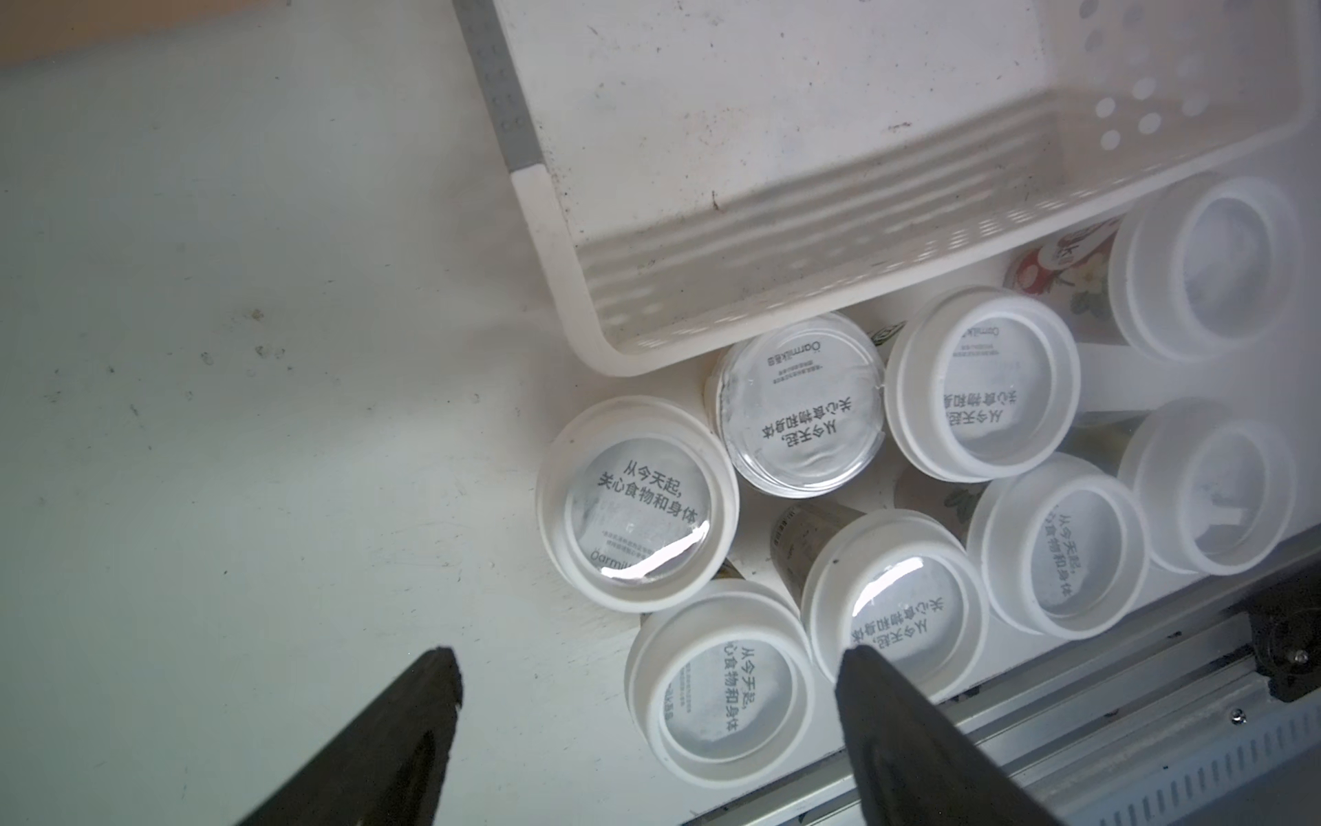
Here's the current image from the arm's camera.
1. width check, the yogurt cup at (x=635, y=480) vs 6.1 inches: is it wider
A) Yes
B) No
B
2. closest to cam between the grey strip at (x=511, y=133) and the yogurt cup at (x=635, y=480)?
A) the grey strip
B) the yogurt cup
A
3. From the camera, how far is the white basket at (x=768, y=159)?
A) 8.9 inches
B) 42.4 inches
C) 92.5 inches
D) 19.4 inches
A
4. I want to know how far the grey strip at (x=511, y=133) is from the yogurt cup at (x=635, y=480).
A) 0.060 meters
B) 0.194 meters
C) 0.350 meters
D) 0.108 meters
D
